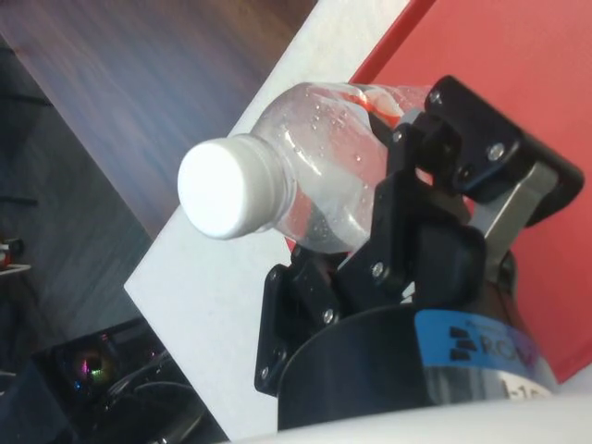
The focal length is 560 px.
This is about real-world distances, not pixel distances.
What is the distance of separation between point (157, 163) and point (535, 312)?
0.405m

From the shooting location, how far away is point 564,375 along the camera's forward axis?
1.279 ft

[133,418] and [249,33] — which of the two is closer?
[249,33]

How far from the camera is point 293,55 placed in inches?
19.01

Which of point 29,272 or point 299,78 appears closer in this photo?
point 299,78

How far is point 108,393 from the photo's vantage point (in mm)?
1352

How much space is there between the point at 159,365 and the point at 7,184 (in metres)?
1.176

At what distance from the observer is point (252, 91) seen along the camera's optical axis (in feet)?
1.733

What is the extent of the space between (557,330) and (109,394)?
1.188 m

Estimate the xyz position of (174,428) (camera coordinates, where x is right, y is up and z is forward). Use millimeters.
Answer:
(-353, -560, 1615)

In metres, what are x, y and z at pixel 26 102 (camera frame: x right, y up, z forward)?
(-0.879, 0.421, 1.837)

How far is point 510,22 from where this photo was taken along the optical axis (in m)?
0.386

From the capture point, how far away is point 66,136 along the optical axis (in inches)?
75.15

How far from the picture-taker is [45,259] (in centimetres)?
207.6

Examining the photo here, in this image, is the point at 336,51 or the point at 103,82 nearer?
the point at 336,51

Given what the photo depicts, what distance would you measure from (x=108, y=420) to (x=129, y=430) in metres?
0.106

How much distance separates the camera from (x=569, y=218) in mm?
381
